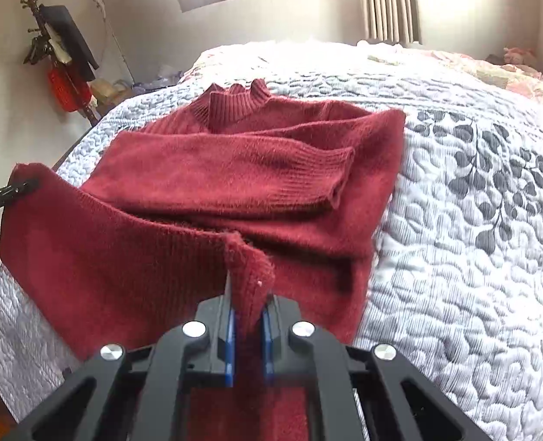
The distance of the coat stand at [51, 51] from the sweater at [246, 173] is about 214.0 centimetres.
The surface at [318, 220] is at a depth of 23.7 centimetres.
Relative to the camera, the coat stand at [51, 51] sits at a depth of 114.1 centimetres.
